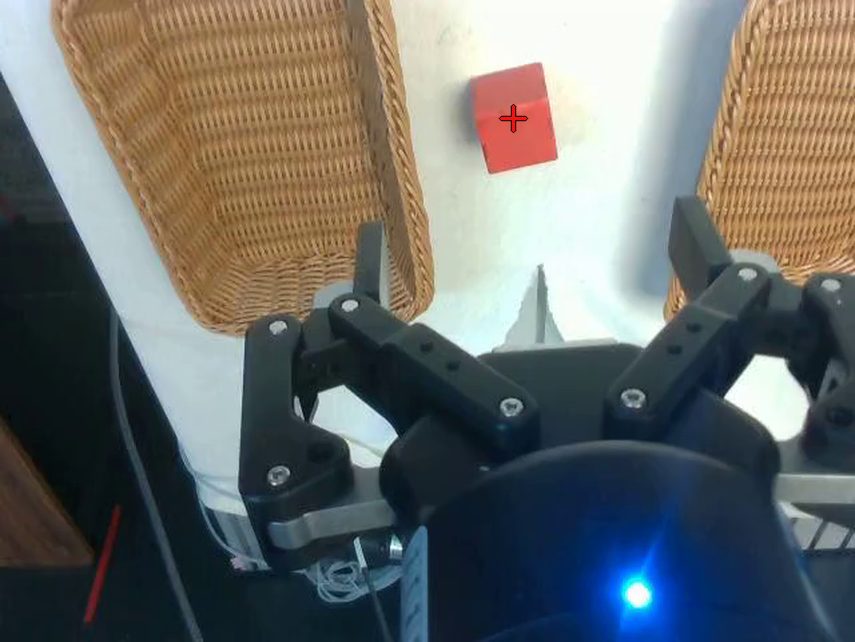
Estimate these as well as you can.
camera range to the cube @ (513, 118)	0.521 m
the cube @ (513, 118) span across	0.051 m
